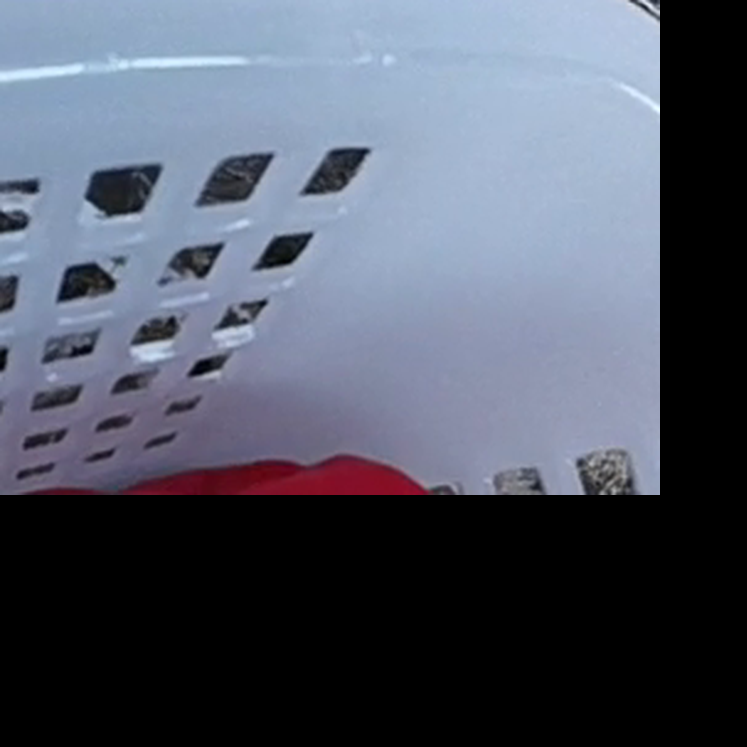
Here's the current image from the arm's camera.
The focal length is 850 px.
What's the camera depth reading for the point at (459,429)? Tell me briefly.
11.7 cm.
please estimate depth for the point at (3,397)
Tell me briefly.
Roughly 8.7 cm.
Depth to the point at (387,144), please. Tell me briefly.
Close to 8.0 cm.
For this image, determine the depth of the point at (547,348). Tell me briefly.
Roughly 10.5 cm from the viewpoint.
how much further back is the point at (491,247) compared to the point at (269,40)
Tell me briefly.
3.4 cm farther.
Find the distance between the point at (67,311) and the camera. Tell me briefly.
Roughly 7.9 cm.
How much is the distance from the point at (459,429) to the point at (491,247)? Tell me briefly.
Somewhere around 3.2 cm.
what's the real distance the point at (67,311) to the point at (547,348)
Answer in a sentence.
The distance is about 5.9 cm.
